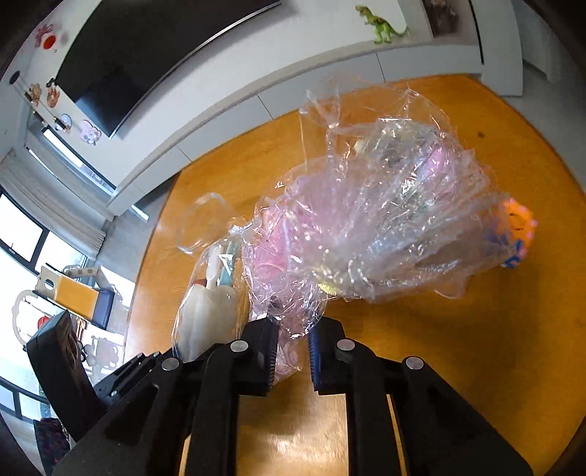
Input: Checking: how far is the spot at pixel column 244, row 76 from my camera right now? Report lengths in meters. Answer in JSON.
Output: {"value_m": 1.021}
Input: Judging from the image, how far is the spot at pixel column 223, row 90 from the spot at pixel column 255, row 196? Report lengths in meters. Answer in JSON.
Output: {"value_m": 1.238}
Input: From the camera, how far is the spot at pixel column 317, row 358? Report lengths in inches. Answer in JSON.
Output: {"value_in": 2.9}
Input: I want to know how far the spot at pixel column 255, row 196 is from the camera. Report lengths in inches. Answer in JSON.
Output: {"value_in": 12.2}
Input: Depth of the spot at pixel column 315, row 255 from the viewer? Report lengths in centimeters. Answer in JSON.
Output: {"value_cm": 10.6}
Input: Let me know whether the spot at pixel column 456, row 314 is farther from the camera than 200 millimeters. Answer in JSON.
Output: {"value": false}
